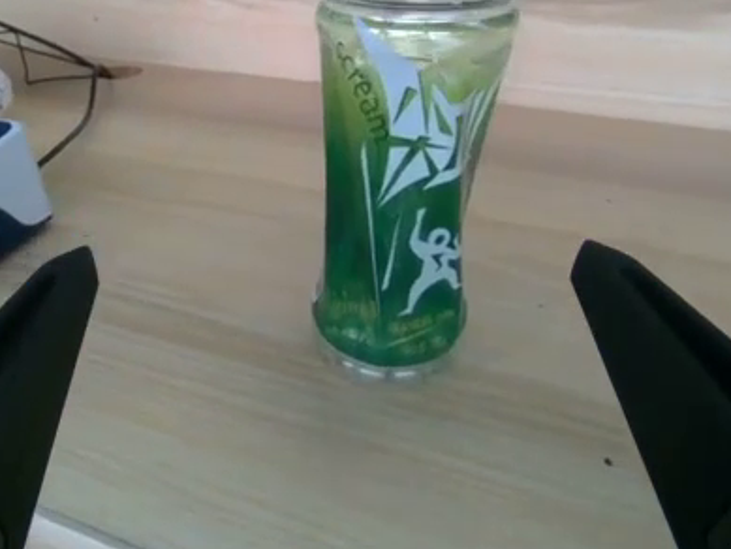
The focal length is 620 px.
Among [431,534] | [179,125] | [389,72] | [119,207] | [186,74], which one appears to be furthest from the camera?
[186,74]

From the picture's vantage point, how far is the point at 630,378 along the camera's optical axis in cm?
10.9

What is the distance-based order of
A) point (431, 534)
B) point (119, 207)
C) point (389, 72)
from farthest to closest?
point (119, 207)
point (431, 534)
point (389, 72)

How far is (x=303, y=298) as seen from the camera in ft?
1.12

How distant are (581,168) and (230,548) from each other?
37.3 centimetres

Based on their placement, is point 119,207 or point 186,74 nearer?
point 119,207

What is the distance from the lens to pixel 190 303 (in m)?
0.33

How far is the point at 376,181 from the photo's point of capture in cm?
22.0

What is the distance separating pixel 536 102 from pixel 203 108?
11.88 inches

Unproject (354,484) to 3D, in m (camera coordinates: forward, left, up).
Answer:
(0.249, 0.005, -0.085)

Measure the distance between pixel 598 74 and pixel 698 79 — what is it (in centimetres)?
7.2

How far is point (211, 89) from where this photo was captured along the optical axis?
618 mm

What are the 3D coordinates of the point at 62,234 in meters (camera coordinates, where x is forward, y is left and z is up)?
(0.385, 0.198, 0.027)

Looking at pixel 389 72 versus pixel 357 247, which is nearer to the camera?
pixel 389 72

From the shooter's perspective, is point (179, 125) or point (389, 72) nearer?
point (389, 72)

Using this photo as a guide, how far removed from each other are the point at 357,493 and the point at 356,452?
0.02 m

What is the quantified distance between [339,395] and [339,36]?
0.16m

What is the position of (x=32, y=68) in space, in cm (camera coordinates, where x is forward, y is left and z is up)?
(65.3, 37.1, 23.0)

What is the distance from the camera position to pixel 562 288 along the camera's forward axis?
0.35m

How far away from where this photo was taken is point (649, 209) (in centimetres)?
42.9

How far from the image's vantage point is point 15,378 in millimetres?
82

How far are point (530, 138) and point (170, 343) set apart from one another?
34.3 cm

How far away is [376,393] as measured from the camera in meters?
0.29
